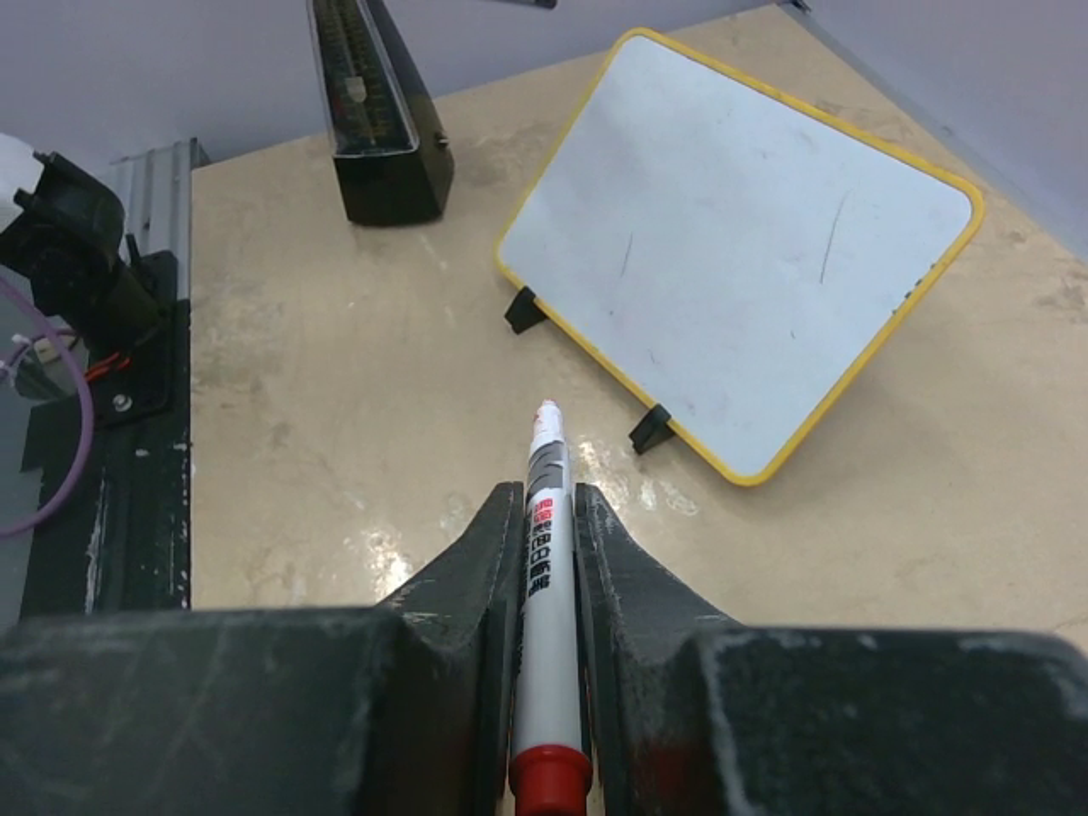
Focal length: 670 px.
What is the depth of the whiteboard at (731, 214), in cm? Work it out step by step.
Actual size ≈ 20.8 cm
Edge pixels: (606, 364), (818, 112)
Size in the image = √((818 - 606)² + (364 - 112)²) = 329 px
Depth = focal length × actual size / size in the image = 670 × 20.8 / 329 = 42.4 cm
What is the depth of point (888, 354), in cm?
48.6
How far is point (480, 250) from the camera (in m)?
0.60
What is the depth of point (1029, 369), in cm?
46.5
